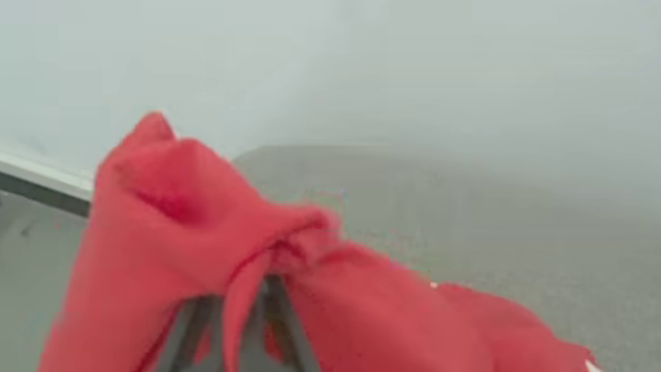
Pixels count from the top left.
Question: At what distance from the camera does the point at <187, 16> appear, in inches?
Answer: Looks like 20.3 in.

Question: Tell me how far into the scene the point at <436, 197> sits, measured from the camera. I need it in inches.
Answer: Looks like 21.8 in.

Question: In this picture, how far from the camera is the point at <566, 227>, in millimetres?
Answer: The depth is 538 mm.

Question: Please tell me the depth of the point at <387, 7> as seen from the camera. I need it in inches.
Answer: Approximately 18.9 in.

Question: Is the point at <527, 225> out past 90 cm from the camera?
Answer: no

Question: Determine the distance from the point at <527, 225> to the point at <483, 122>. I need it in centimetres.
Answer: About 10.1 cm.

